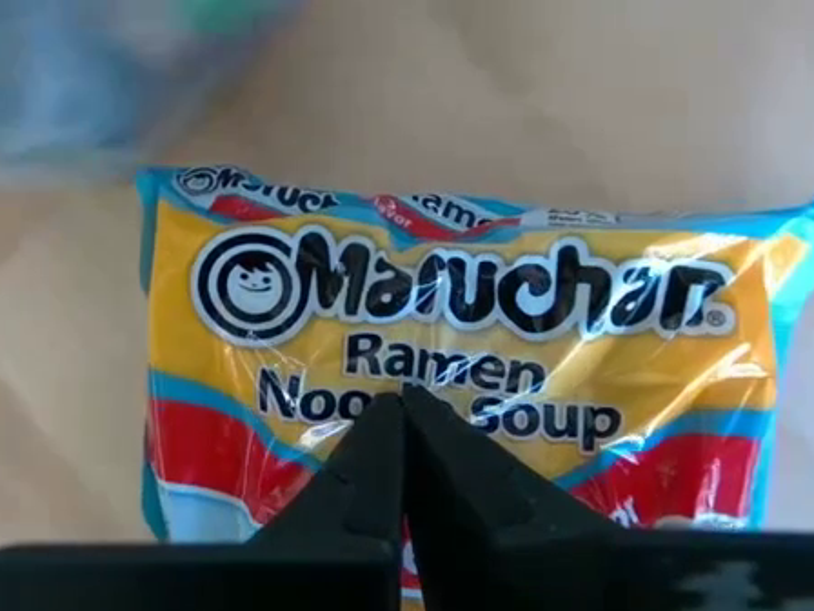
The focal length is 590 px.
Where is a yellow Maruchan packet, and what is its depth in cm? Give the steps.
Pixel: (487, 346)
Opposite edges: (150, 355), (789, 340)
Size in the image = sqrt((789 - 150)^2 + (355 - 340)^2) = 639 px
True size: about 11.4 cm
Distance from the camera = focal length * true size / size in the image = 590 * 11.4 / 639 = 10.5 cm
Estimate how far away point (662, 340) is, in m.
0.10
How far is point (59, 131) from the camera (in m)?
0.14
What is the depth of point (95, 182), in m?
0.14
